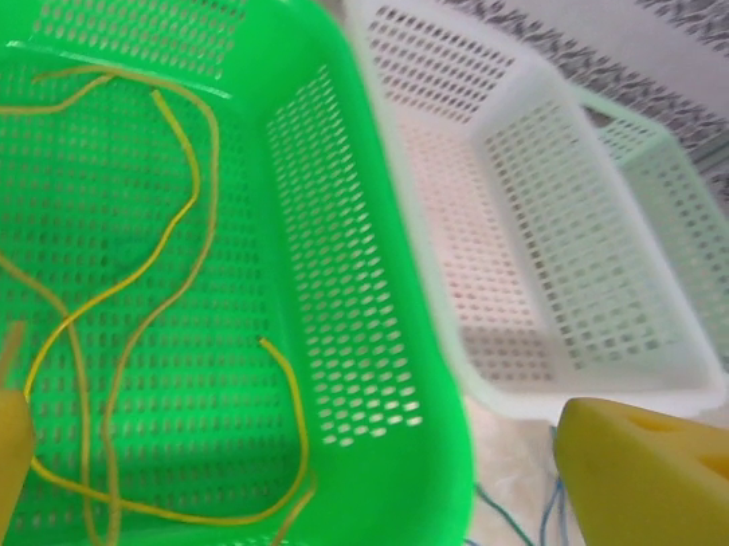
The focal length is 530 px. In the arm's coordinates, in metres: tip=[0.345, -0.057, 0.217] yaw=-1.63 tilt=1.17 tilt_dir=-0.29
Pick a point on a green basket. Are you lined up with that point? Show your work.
Green basket: pixel (313, 23)
Spot straight below the gripper: (79, 542)
Gap right in the picture ≈ 0.066 m
Gap up in the picture ≈ 0.317 m
Picture right, in the arm's axes = (cos(yaw), sin(yaw)) = (cos(-1.63), sin(-1.63)) = (-0.059, -0.998)
Picture up, in the arm's axes = (-sin(yaw), cos(yaw)) = (0.998, -0.059)
Move = gap right × picture right + gap up × picture up = 0.066 × (-0.059, -0.998) + 0.317 × (0.998, -0.059) = (0.312, -0.085) m
Target = tip + move = (0.345, -0.057) + (0.312, -0.085) = (0.657, -0.142) m
Distance to move = √(0.312² + (-0.085)²) = 0.323 m
Lined up (within 0.02 m)? 0.323 ≥ 0.02, so no
